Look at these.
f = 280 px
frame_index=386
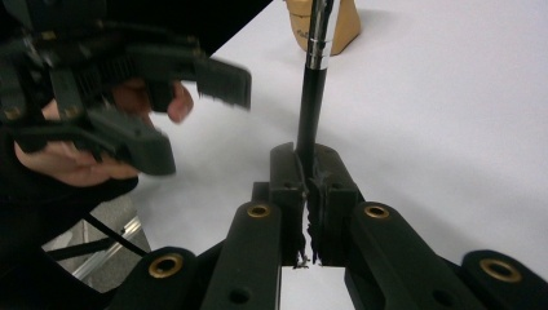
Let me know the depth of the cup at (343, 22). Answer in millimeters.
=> 320
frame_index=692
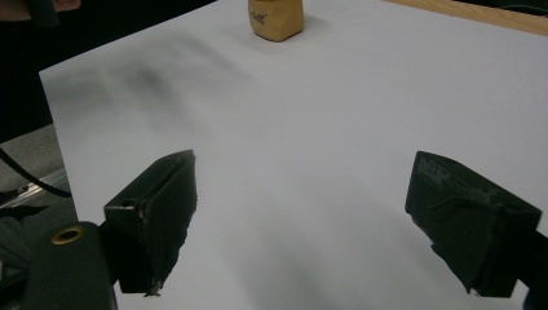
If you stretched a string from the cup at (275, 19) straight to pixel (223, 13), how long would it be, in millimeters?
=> 184
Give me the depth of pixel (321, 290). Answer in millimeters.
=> 174
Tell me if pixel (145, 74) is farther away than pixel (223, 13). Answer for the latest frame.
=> nope
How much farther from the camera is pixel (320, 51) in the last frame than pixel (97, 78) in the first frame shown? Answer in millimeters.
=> 200
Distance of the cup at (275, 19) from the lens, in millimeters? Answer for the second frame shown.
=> 383
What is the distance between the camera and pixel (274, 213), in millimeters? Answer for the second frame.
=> 216
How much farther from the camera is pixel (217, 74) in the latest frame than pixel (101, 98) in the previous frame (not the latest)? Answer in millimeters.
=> 192
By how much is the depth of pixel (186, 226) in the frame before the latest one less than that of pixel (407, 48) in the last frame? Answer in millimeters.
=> 55
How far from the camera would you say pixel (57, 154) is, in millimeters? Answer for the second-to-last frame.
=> 201
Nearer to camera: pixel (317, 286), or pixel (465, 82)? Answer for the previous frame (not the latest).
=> pixel (317, 286)
